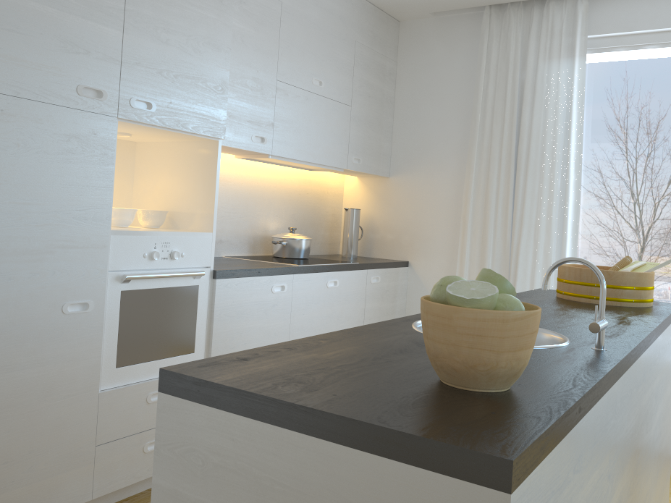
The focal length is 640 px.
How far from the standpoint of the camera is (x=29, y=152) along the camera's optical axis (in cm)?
211

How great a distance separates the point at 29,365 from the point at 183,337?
2.40 feet

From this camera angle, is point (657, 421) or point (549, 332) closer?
point (549, 332)

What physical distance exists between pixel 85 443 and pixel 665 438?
2.20 metres

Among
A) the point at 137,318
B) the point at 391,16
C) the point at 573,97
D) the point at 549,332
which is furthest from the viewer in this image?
the point at 391,16

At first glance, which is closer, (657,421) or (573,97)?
(657,421)

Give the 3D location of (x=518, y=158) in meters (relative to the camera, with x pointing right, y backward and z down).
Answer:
(1.17, -4.09, -0.60)

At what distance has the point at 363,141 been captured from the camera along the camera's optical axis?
14.3ft

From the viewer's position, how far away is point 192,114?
272cm

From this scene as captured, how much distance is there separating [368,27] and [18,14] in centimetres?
267

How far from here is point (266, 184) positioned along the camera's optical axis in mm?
4109

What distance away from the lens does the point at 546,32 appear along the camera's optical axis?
4017 millimetres

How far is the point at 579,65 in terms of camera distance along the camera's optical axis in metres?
3.94

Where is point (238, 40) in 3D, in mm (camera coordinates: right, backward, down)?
(-494, -3207, -1073)

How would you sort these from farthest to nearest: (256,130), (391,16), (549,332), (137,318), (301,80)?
(391,16)
(301,80)
(256,130)
(137,318)
(549,332)

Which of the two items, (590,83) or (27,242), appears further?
(590,83)

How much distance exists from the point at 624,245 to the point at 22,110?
3391mm

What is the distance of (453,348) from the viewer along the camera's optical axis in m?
1.06

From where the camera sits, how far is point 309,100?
377cm

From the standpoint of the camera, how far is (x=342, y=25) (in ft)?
13.1

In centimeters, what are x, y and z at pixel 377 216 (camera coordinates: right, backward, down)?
(31, -476, -26)

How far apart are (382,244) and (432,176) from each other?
626mm

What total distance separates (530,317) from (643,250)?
127 inches
